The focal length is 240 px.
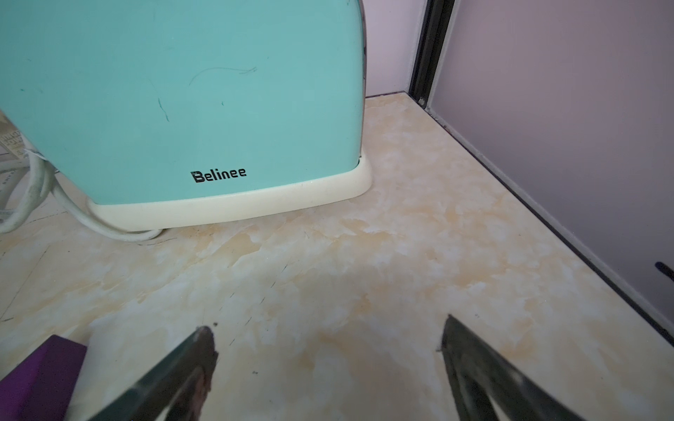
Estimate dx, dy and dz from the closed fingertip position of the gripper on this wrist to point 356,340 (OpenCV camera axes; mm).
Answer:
(20, 44, 79)

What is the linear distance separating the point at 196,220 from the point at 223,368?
12.4 cm

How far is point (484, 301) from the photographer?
7.47 inches

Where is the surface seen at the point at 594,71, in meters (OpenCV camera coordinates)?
(0.254, -0.116, 0.225)

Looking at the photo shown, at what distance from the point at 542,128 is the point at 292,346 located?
347 mm

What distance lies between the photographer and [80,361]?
0.547 ft

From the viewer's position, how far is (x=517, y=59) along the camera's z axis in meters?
0.30

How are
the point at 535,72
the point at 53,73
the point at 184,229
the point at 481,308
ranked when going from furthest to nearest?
the point at 535,72 > the point at 184,229 > the point at 481,308 > the point at 53,73

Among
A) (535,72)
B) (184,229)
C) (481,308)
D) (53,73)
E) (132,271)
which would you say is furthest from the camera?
(535,72)

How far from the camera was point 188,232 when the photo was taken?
0.800 ft

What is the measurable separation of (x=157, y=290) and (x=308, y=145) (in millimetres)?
174

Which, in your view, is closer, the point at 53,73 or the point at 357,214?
the point at 53,73

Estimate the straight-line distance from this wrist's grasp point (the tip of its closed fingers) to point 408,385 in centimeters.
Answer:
10.0

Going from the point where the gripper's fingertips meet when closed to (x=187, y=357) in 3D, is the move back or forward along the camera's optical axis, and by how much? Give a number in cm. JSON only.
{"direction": "back", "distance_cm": 1.8}

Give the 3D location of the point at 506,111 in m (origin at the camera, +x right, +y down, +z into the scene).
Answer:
(0.242, -0.116, 0.321)

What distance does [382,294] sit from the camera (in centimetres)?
19.6

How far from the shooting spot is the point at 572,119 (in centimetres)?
24.8

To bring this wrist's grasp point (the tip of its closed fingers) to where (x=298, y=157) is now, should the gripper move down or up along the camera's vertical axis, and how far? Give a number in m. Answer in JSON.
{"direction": "up", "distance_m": 0.087}

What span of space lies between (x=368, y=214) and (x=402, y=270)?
66mm

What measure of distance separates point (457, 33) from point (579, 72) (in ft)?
0.71

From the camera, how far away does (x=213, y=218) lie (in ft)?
0.75

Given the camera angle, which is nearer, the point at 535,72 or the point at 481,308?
the point at 481,308

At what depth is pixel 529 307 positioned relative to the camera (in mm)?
186

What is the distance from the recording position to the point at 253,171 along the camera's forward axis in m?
0.21

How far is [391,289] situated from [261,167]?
14.7cm

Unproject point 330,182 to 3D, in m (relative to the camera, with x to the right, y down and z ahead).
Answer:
(0.002, -0.018, 0.227)

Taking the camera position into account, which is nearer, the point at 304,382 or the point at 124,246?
the point at 304,382
